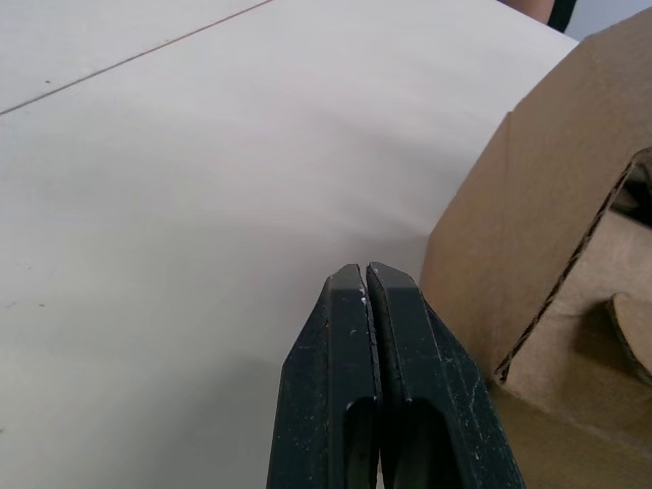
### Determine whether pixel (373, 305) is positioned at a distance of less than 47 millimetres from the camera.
No

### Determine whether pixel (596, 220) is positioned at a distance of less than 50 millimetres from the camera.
No

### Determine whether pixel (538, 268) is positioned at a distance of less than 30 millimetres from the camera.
No

